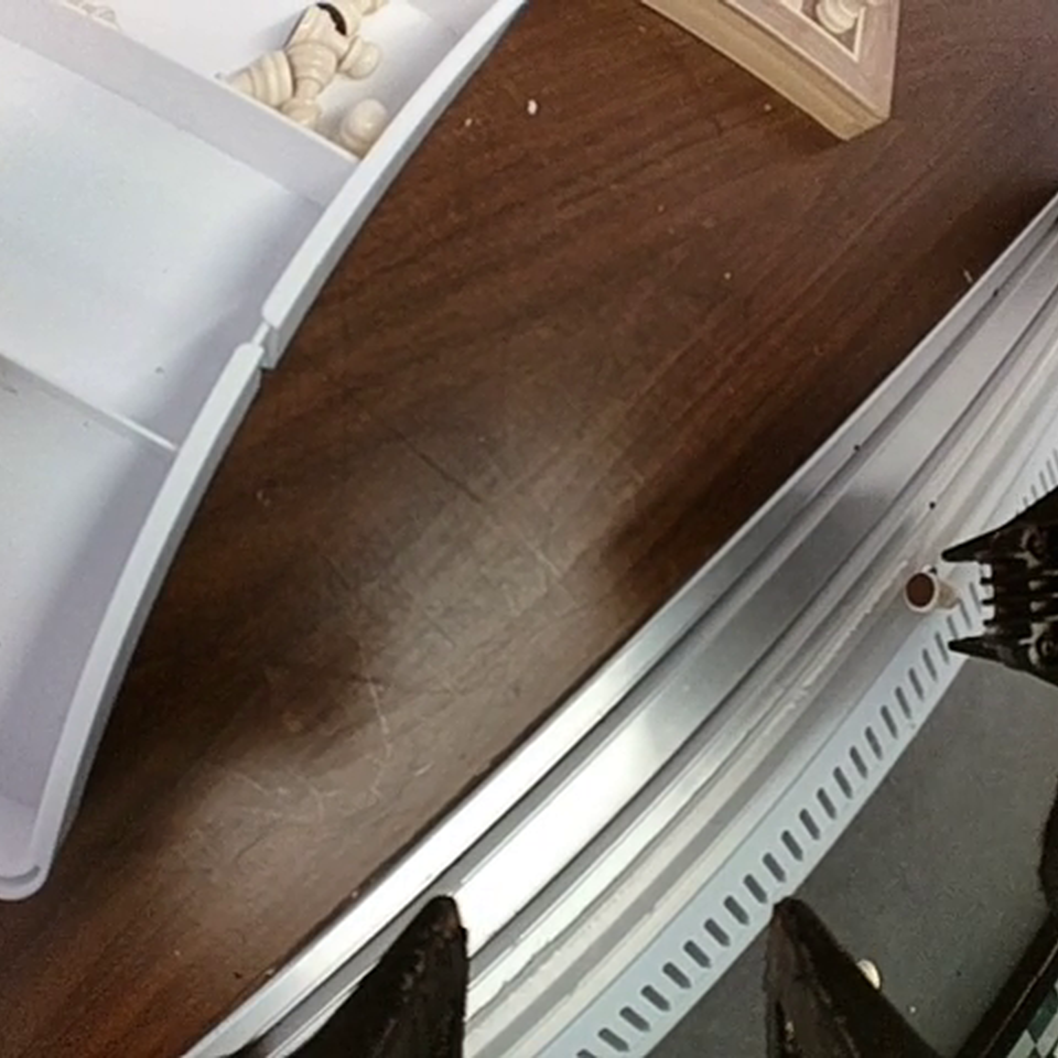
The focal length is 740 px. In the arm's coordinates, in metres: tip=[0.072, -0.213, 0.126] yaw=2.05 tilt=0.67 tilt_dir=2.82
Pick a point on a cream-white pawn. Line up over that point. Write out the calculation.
Cream-white pawn: pixel (366, 120)
Going straight down, the gripper lands at: (409, 749)
Gap right in the picture ≈ -0.025 m
Gap up in the picture ≈ 0.162 m
Picture right, in the arm's axes = (cos(yaw), sin(yaw)) = (cos(2.05), sin(2.05)) = (-0.461, 0.887)
Picture up, in the arm's axes = (-sin(yaw), cos(yaw)) = (-0.887, -0.461)
Move = gap right * picture right + gap up * picture up = -0.025 * (-0.461, 0.887) + 0.162 * (-0.887, -0.461) = (-0.132, -0.097) m
Goal = tip + move = (0.072, -0.213) + (-0.132, -0.097) = (-0.060, -0.310) m
Length of the move = sqrt((-0.132)^2 + (-0.097)^2) = 0.164 m
Already lined up (within 0.02 m)? 0.164 >= 0.02, so no
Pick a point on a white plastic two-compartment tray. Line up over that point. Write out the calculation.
White plastic two-compartment tray: pixel (117, 232)
Going straight down, the gripper lands at: (409, 749)
Gap right in the picture ≈ -0.087 m
Gap up in the picture ≈ 0.136 m
Picture right, in the arm's axes = (cos(yaw), sin(yaw)) = (cos(2.05), sin(2.05)) = (-0.461, 0.887)
Picture up, in the arm's axes = (-sin(yaw), cos(yaw)) = (-0.887, -0.461)
Move = gap right * picture right + gap up * picture up = -0.087 * (-0.461, 0.887) + 0.136 * (-0.887, -0.461) = (-0.081, -0.140) m
Goal = tip + move = (0.072, -0.213) + (-0.081, -0.140) = (-0.009, -0.353) m
Length of the move = sqrt((-0.081)^2 + (-0.140)^2) = 0.162 m
Already lined up (within 0.02 m)? 0.162 >= 0.02, so no
